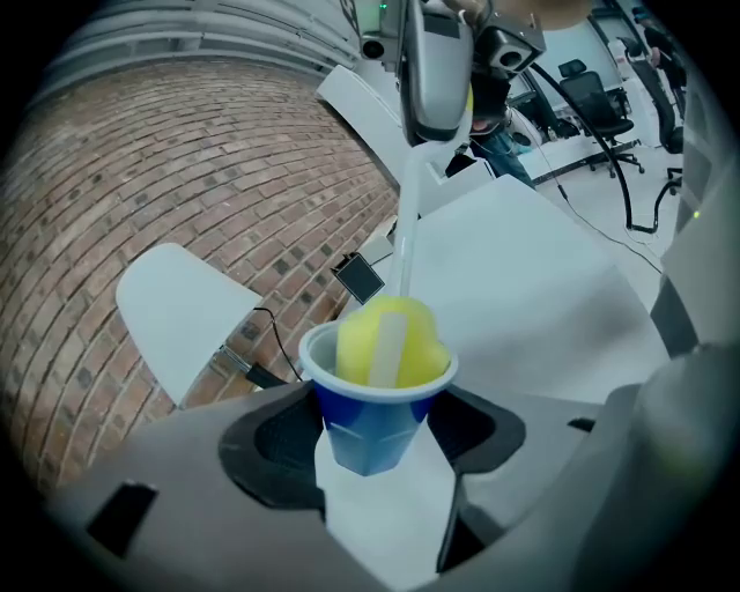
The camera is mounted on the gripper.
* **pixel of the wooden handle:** no wooden handle in this image
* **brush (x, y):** (389, 340)
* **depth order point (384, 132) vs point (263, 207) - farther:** point (384, 132)
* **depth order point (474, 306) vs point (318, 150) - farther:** point (318, 150)
